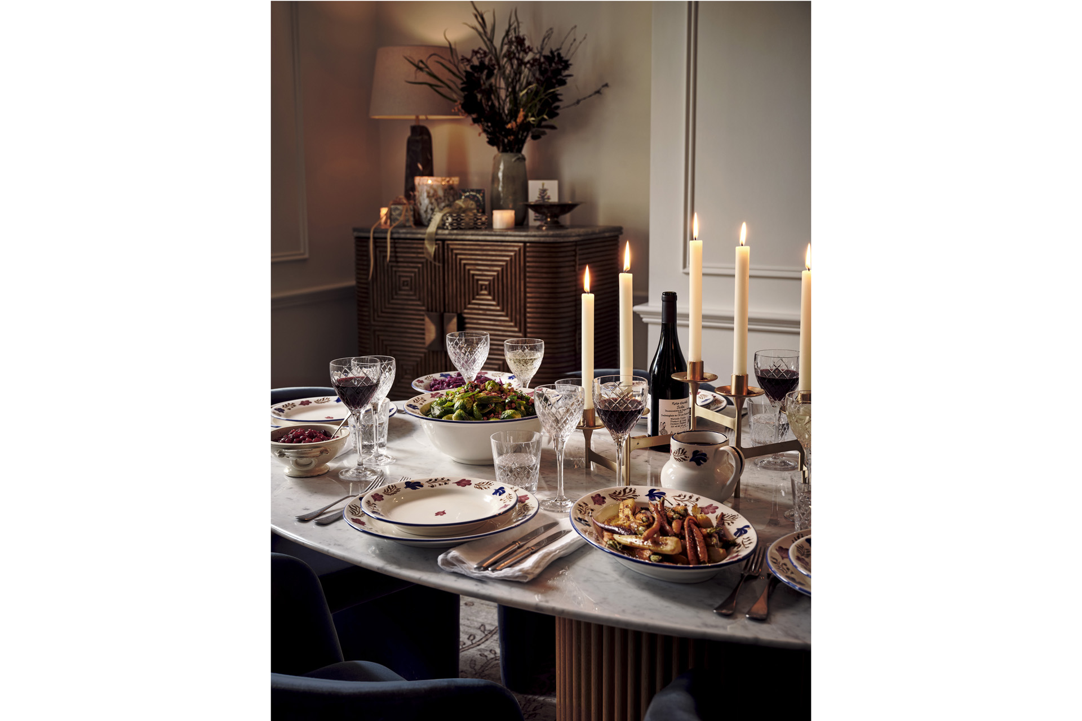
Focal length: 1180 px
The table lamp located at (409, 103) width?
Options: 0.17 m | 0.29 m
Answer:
0.29 m
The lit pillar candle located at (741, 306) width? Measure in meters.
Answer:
0.02 m
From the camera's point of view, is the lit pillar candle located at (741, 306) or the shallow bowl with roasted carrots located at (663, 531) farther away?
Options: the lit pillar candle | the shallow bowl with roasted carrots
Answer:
the lit pillar candle
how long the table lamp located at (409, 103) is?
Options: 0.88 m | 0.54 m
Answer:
0.54 m
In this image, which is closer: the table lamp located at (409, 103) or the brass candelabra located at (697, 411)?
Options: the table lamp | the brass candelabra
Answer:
the brass candelabra
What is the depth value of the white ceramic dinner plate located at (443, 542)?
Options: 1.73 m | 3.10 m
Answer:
1.73 m
